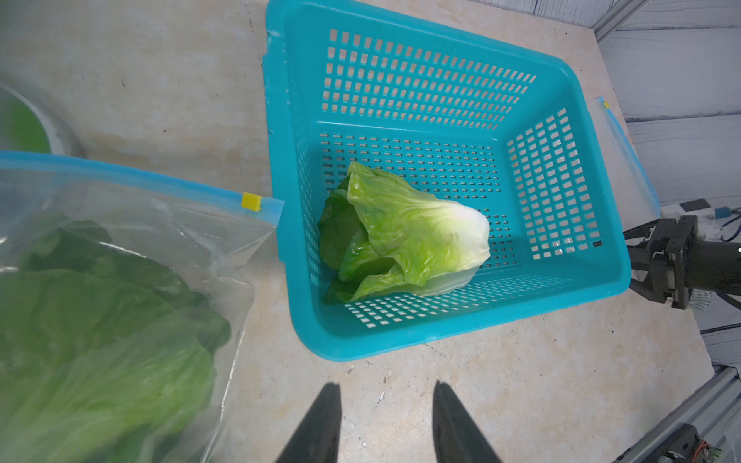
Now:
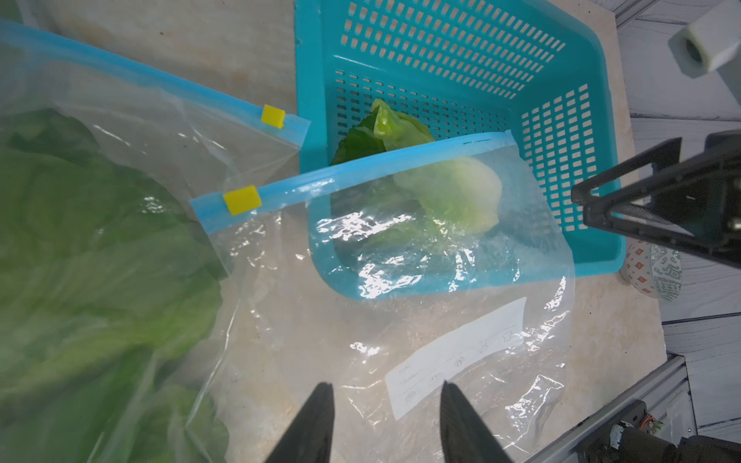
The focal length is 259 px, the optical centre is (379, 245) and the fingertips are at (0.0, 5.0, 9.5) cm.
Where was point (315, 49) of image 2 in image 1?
[285, 134]
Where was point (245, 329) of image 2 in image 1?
[246, 391]
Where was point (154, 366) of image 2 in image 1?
[152, 445]
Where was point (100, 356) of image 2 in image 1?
[105, 440]
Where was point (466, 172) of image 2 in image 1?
[444, 219]
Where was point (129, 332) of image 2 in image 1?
[130, 414]
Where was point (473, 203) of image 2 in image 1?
[456, 246]
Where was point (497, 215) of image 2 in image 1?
[486, 249]
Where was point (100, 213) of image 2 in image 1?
[100, 312]
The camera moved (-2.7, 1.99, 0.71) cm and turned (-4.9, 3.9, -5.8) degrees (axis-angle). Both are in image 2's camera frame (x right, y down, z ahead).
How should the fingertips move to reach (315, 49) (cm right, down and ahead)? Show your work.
In image 1: (285, 134)
Lens distortion: small, but non-square pixels can throw off triangulation
Depth by eye ≈ 15.1 cm
Right of the camera ≈ -3.8 cm
Down from the camera ≈ -10.7 cm
From the fingertips = (right, down, depth) − fingertips = (-3.8, -10.7, 15.1) − (0.0, 5.0, 9.5) = (-3.8, -15.7, 5.6) cm
Between the fingers? no
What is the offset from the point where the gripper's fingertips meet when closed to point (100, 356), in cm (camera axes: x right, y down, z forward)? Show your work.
In image 1: (105, 440)
Lens distortion: small, but non-square pixels can throw off triangulation
Depth by eye ≈ 12.5 cm
Right of the camera ≈ -13.6 cm
Down from the camera ≈ 5.0 cm
From the fingertips = (right, down, depth) − fingertips = (-13.6, 5.0, 12.5) − (0.0, 5.0, 9.5) = (-13.6, 0.0, 3.0) cm
Between the fingers? no
